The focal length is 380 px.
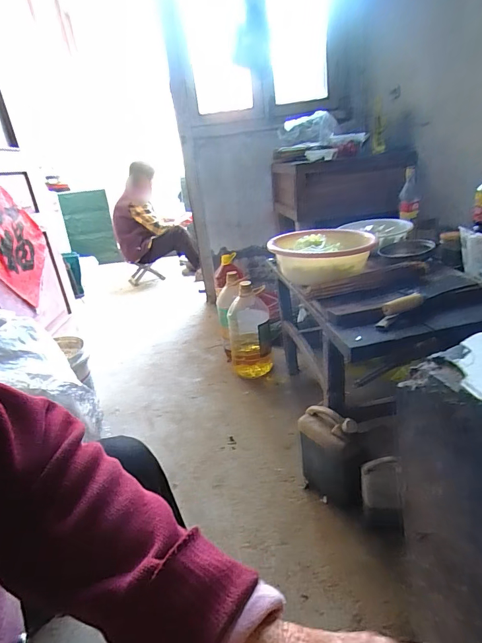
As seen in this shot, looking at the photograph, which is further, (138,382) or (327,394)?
(138,382)

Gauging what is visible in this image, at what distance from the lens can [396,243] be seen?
1.168 metres

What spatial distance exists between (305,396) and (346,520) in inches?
18.25

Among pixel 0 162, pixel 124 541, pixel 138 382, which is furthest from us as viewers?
pixel 0 162

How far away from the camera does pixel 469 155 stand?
1.287 metres

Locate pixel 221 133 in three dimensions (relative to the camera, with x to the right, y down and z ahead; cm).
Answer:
(-10.7, -103.7, 210.9)

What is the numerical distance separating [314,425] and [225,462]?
1.094ft

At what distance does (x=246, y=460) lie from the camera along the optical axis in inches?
43.54

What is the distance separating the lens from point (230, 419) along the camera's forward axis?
4.214 ft

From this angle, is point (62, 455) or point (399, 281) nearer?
point (62, 455)

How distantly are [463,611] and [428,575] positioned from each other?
5.0 cm

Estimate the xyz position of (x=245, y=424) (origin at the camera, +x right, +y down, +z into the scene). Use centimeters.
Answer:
(1.4, 33.8, 125.3)

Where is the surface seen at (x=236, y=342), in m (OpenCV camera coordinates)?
(-0.017, 0.087, 1.551)

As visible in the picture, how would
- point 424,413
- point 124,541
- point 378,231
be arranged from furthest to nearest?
1. point 378,231
2. point 424,413
3. point 124,541

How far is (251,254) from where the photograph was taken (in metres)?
2.275

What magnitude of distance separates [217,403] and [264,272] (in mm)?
1065

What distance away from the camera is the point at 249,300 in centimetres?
149.9

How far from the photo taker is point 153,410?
1.382m

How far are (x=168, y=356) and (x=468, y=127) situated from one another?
148.1 centimetres

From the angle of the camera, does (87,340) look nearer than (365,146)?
No

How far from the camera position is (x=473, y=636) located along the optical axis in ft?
0.988

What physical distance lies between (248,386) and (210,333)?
1.950 ft

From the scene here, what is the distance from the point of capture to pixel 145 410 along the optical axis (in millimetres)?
1388
